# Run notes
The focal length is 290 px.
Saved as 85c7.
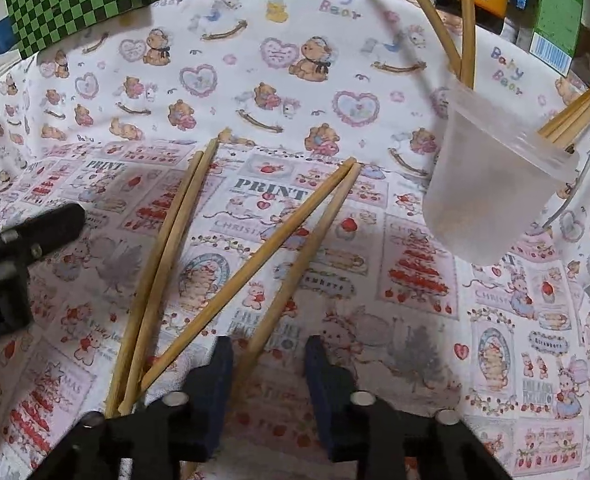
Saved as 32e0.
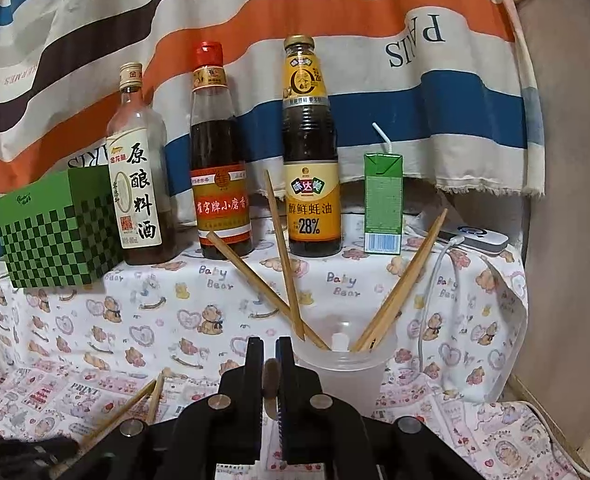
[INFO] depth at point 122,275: 280 millimetres
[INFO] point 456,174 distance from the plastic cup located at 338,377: 209 millimetres
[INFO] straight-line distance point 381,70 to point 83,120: 412 millimetres
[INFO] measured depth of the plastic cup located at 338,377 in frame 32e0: 205 millimetres
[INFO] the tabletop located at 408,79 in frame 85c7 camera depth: 175 millimetres
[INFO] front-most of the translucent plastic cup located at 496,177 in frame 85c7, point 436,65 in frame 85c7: The translucent plastic cup located at 496,177 in frame 85c7
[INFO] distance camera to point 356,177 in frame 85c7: 220 millimetres
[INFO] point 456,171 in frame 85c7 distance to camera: 149 millimetres
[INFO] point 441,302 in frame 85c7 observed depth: 148 millimetres
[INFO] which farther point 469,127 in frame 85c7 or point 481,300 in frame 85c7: Point 481,300 in frame 85c7
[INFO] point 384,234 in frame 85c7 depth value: 182 millimetres
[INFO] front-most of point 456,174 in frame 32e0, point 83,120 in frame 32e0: Point 456,174 in frame 32e0
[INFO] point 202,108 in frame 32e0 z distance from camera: 279 millimetres
